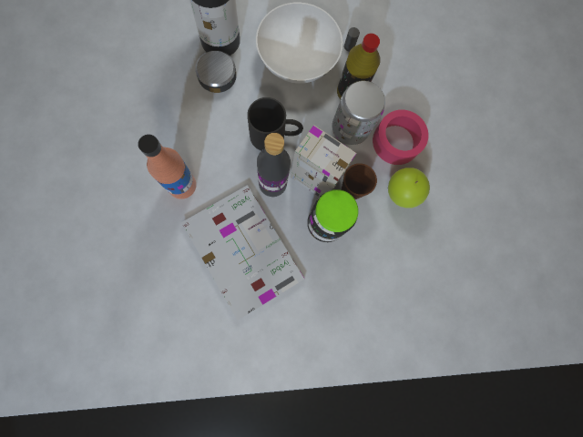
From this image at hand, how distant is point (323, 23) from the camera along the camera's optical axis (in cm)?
84.9

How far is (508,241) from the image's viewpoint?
0.829m

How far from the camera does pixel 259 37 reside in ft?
2.694

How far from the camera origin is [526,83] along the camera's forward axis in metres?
0.902

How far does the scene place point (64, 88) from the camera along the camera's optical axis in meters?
0.834

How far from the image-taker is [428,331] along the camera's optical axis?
784mm

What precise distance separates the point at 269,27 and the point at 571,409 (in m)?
1.617

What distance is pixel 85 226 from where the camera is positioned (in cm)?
78.3

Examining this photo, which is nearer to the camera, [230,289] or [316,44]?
[230,289]

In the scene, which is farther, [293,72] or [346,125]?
[293,72]

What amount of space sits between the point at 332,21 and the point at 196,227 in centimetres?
52.1

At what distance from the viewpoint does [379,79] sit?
2.893 ft

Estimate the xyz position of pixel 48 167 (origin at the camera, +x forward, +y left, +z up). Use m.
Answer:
(0.801, 0.500, 0.104)

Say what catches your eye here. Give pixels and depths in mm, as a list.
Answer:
- bowl [299,42]: 882 mm
- jar [332,216]: 675 mm
- box [320,161]: 668 mm

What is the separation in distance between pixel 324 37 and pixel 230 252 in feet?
1.693

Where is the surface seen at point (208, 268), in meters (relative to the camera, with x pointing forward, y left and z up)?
(0.769, 0.165, -0.098)

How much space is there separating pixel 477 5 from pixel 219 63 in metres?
0.636

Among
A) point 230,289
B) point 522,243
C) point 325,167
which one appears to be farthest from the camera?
point 522,243
